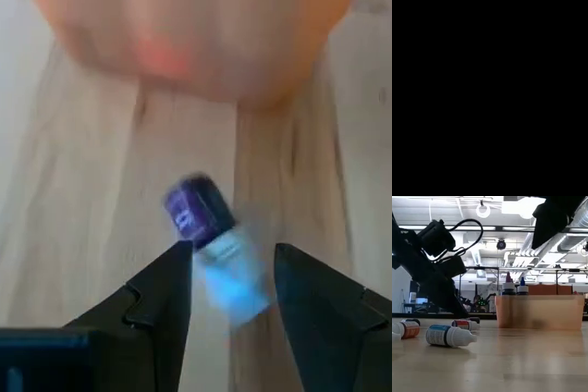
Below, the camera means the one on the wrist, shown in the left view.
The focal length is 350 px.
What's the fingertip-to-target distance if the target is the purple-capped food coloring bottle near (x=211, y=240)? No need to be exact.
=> Roughly 11 mm
